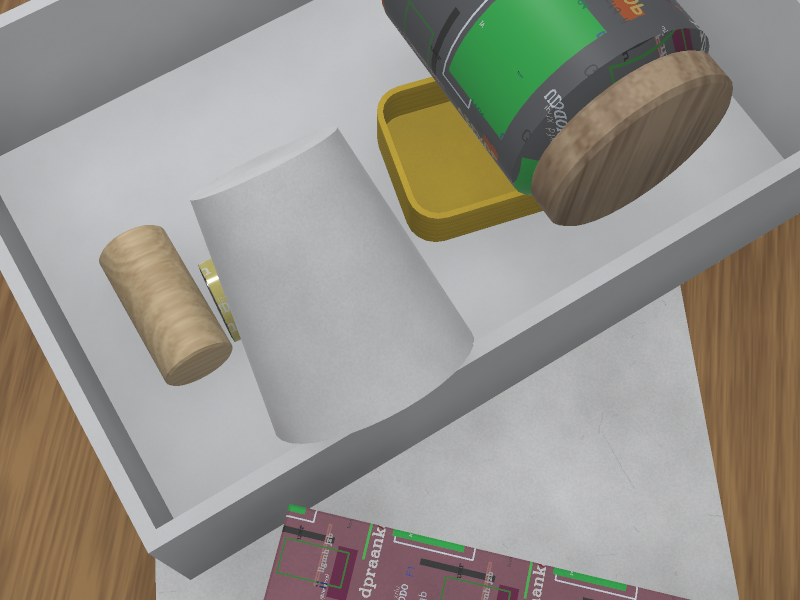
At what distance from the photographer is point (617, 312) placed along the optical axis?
413 mm

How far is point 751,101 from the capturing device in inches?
17.90

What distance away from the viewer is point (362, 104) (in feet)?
1.515

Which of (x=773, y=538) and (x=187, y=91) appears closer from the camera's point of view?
(x=773, y=538)

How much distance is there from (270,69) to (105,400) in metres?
0.163

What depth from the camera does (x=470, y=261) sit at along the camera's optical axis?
1.433 feet

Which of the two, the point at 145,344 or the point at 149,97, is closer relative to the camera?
the point at 145,344

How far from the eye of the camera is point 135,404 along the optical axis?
1.358ft

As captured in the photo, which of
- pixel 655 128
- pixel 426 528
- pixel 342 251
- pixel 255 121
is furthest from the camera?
pixel 255 121

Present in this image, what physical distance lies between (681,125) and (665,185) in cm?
7.8

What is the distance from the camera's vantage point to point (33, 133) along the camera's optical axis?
0.450m

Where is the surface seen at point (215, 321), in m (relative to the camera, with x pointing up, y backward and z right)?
(-0.008, -0.406, -0.070)

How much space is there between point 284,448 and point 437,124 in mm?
151

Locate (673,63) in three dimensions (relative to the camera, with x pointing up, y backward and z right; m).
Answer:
(0.077, -0.351, 0.089)

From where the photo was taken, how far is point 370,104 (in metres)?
0.462

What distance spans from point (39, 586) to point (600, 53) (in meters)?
0.274

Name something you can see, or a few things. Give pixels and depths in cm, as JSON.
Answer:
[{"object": "cup", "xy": [327, 290], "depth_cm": 31.8}]

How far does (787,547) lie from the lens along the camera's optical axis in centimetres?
40.1
